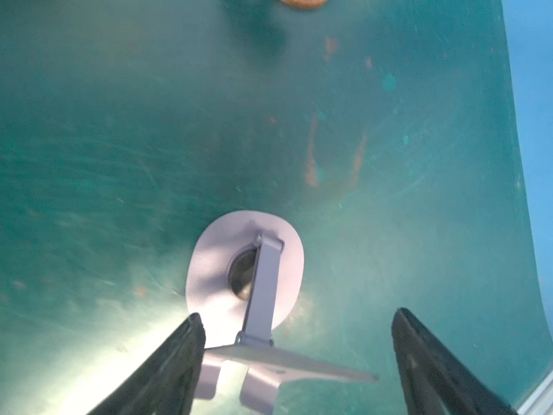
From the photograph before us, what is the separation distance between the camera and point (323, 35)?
18.3cm

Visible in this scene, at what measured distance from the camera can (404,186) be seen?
0.219 metres

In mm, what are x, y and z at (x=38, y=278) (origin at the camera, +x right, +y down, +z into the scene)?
(-123, 34, 134)

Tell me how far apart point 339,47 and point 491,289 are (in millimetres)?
321

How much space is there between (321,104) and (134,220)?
154 millimetres

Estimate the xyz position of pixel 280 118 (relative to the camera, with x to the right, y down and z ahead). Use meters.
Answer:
(0.004, -0.064, 0.174)

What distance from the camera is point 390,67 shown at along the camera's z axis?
20.8 cm

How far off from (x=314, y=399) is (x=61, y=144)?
23.6 cm

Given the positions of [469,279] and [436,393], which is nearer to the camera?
[436,393]

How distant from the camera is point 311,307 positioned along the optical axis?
7.44 inches

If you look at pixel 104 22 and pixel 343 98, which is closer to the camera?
pixel 104 22

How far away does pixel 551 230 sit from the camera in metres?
0.297

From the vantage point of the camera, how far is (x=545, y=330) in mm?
322

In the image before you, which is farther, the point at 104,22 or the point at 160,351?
the point at 104,22

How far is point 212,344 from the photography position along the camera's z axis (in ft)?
0.539

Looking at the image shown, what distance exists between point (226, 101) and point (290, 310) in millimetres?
151

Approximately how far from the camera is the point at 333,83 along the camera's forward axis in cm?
18.8

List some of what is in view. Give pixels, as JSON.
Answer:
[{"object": "empty lilac stand", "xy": [248, 273]}]
